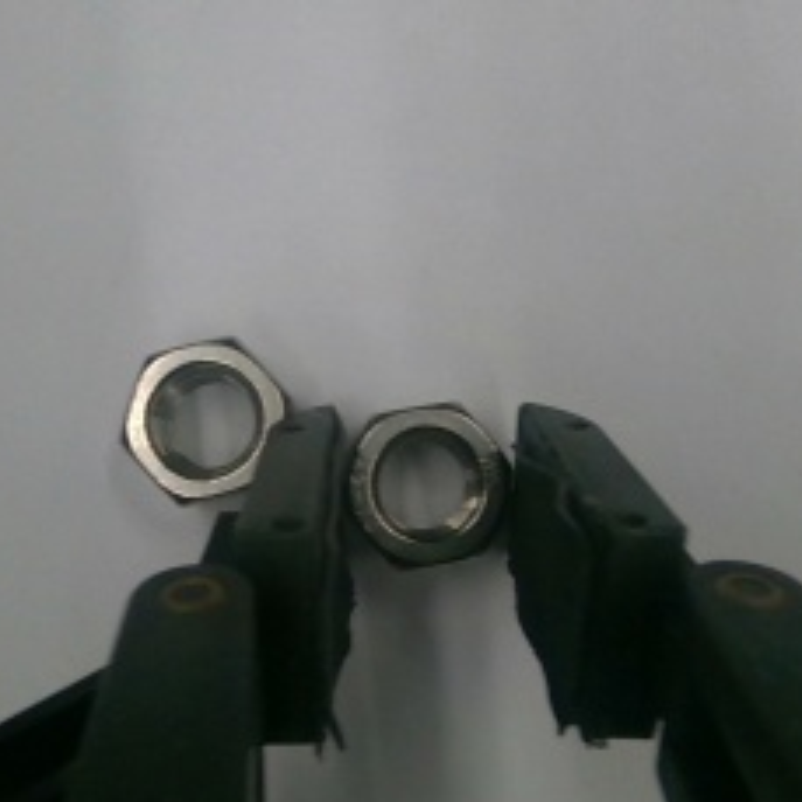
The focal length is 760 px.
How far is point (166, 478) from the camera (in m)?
0.100
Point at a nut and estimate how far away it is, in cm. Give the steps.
Pixel: (190, 365)
Endpoints: (165, 489), (237, 345)
Span in the image = √((237 - 165)² + (489 - 345)²) = 161 px
Actual span ≈ 2.1 cm
Depth = focal length × actual span / span in the image = 760 × 2.1 / 161 = 9.9 cm
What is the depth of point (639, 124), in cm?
11.5
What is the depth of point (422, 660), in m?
0.110
